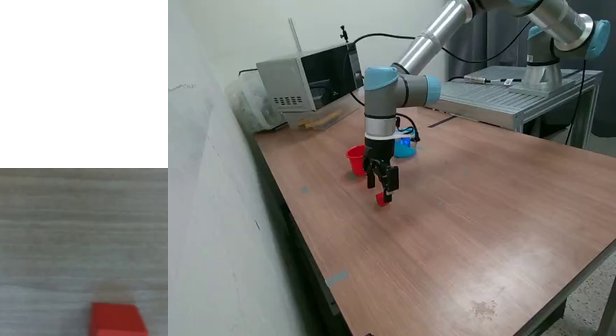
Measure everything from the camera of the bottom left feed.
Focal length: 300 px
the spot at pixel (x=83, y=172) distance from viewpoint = 14.3 centimeters
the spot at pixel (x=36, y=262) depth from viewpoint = 15.8 centimeters
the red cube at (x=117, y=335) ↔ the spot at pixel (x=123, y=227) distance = 5.4 centimeters
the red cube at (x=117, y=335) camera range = 14.9 centimeters
